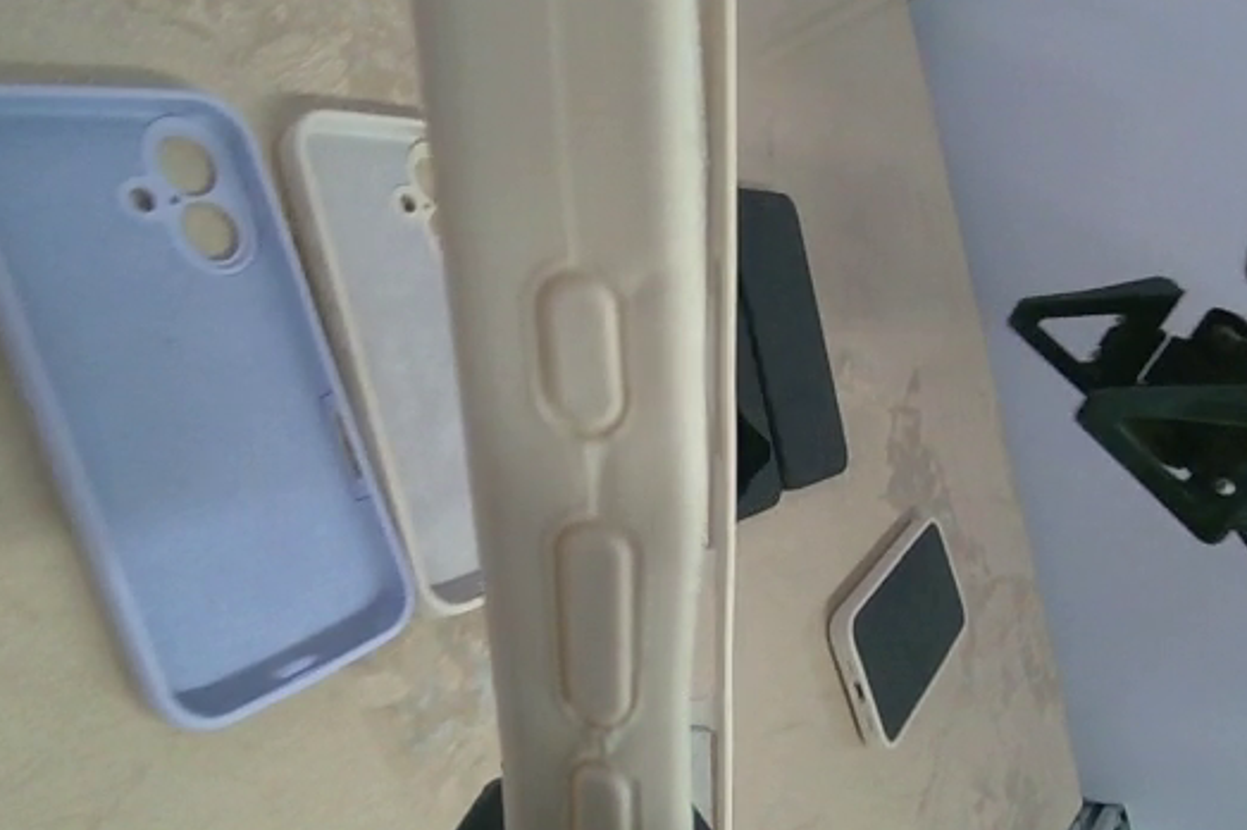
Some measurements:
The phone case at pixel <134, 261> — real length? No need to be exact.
15 cm
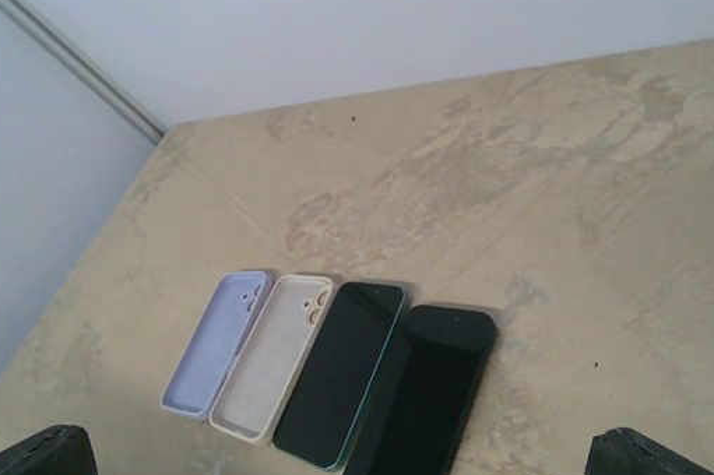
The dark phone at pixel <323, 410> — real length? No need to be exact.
14 cm
